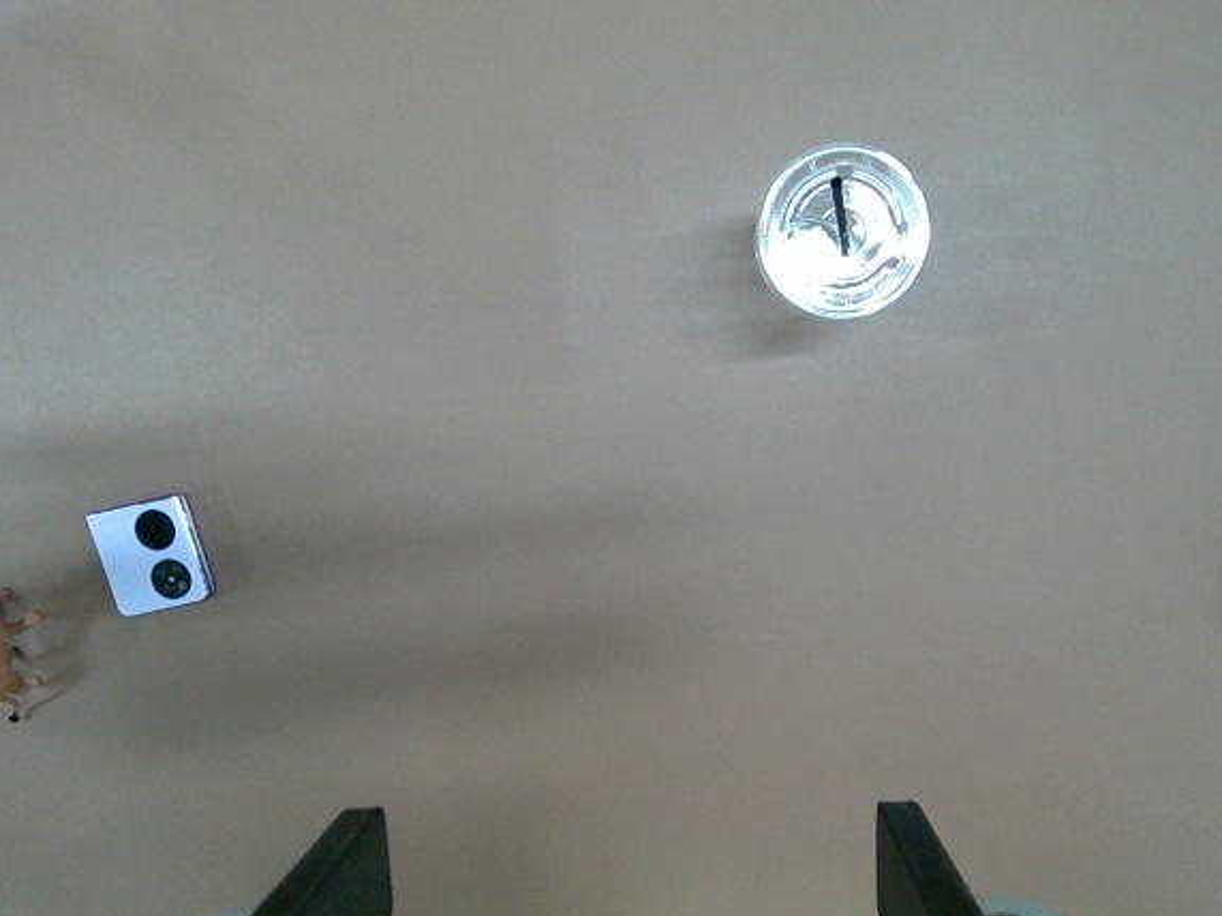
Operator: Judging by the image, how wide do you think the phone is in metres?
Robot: 0.081m.
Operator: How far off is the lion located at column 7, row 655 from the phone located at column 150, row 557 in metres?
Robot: 0.141m.
